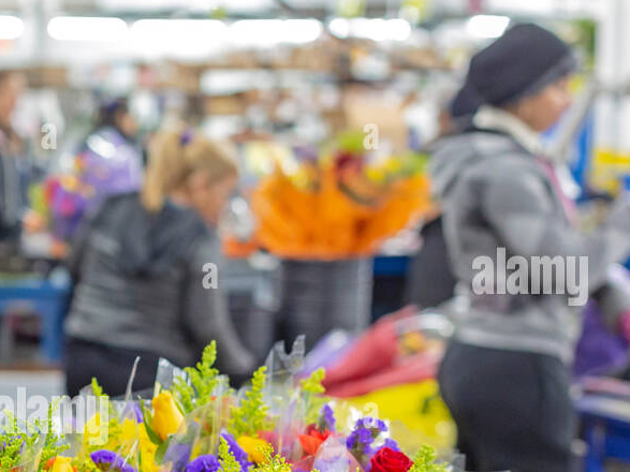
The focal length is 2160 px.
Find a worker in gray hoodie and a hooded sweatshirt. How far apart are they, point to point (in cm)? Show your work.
Worker in gray hoodie: at (525, 268), depth: about 419.5 cm
Hooded sweatshirt: at (526, 241), depth: about 415.8 cm
Offset in the image plane: about 4.8 cm
Depth offset = 419.5 - 415.8 = 3.7 cm
Straight-line distance = sqrt(offset in the image plane^2 + depth offset^2) = sqrt(4.8^2 + 3.7^2) = 6.1 cm
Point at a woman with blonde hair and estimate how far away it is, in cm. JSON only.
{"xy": [154, 270], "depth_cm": 487.8}
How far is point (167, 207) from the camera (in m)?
4.872
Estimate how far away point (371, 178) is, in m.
6.376
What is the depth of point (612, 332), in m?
5.082
